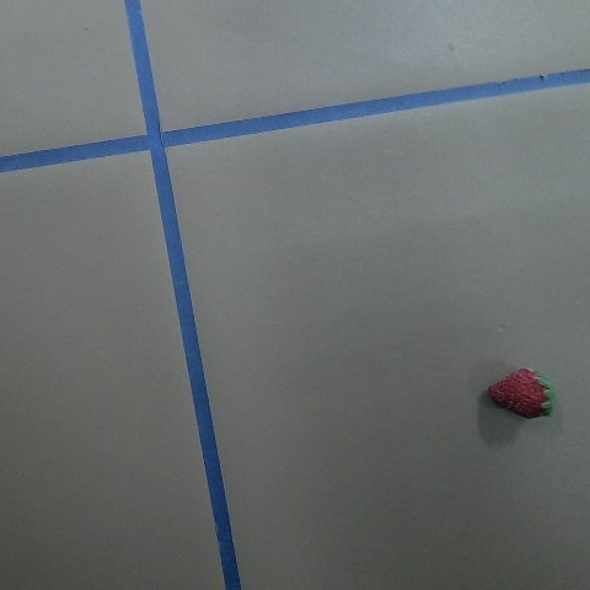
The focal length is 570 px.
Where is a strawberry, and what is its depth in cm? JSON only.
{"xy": [521, 391], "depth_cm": 35.5}
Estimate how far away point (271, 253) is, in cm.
37.3
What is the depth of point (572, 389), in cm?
38.3
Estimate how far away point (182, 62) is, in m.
0.372
